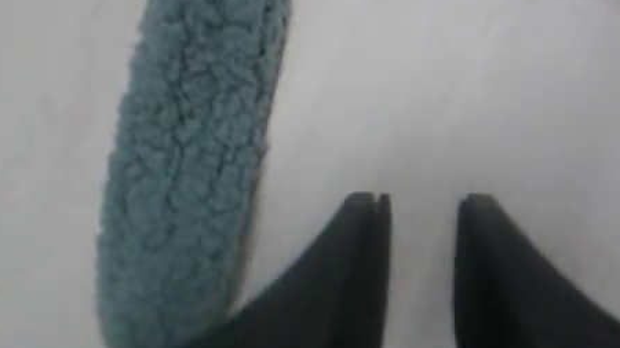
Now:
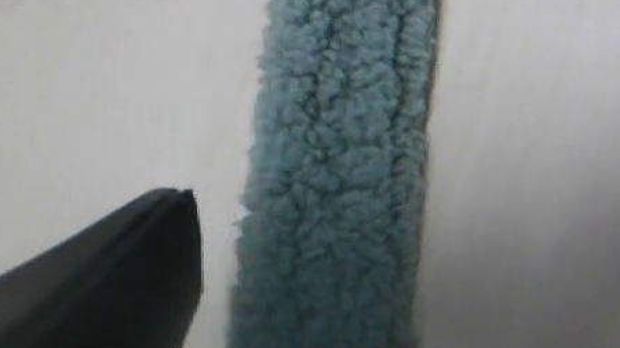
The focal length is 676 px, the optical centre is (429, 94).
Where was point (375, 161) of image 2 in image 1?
[252, 5]
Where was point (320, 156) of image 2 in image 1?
out of view
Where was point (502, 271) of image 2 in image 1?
[336, 104]
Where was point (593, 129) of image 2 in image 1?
[413, 11]
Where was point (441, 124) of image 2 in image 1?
out of view
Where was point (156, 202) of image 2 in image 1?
on the gripper
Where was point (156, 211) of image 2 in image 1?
on the gripper
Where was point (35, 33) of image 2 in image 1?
out of view
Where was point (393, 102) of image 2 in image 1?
out of view
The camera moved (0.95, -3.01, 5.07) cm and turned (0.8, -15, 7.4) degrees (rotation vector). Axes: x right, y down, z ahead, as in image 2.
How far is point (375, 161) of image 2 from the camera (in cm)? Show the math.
Same point in image 1: (252, 5)
Lens distortion: small
With the camera's turn undone = (252, 5) rotated by (-0.8, 15, -7.4) degrees = (424, 29)
Disparity in y = 29 - 161 = -132 px
Pixels from centre = 29 - 94 = -65 px
Depth = (focal length × move down - pixels from centre × move ahead) / disparity = (676 × (-3.01) - (-65) × 5.07) / (-132) = (-2034.76 - (-329.55)) / (-132) = -1705.21 / (-132) = 12.9 cm
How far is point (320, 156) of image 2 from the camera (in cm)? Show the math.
Same point in image 1: out of view, so can't triangulate
Depth ≈ 13.1 cm
